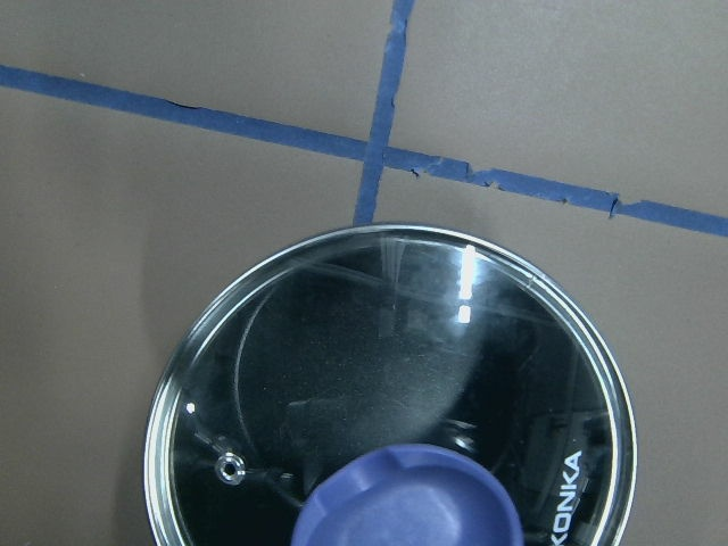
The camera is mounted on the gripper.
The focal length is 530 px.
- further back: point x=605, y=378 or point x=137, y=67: point x=137, y=67
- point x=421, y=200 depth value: 0.268 m
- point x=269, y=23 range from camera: 0.256 m
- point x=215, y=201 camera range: 0.264 m
